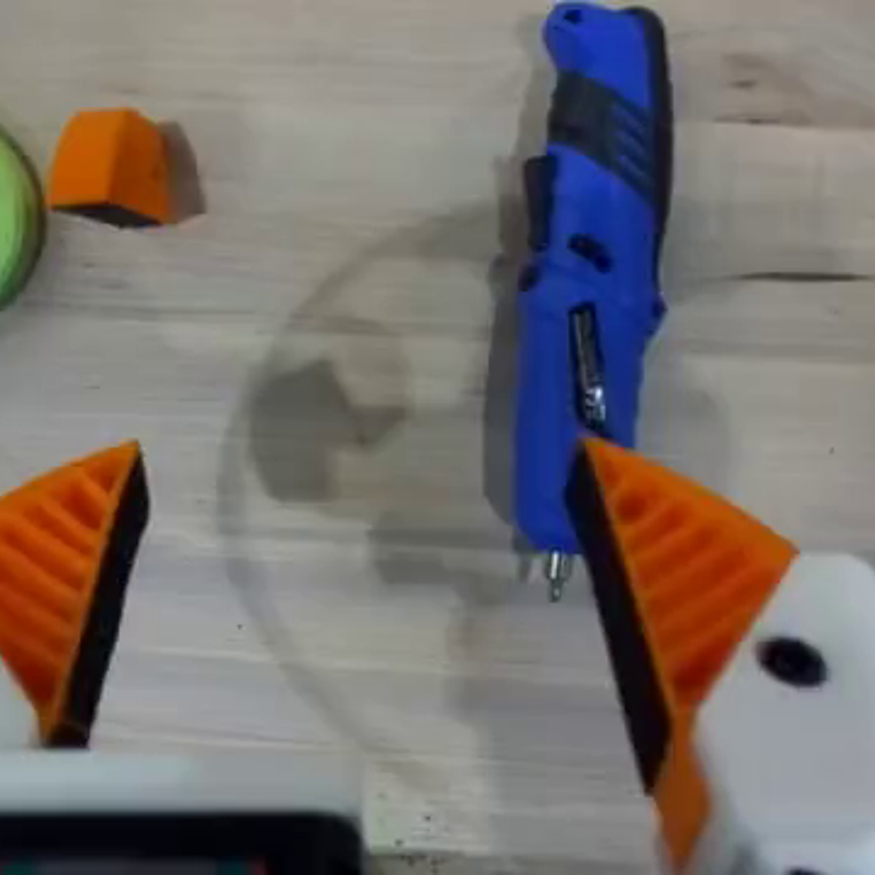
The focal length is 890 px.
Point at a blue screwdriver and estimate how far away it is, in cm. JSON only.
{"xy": [601, 178], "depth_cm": 32.0}
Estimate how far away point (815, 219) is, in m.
0.355
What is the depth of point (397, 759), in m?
0.394
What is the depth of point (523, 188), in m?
0.358
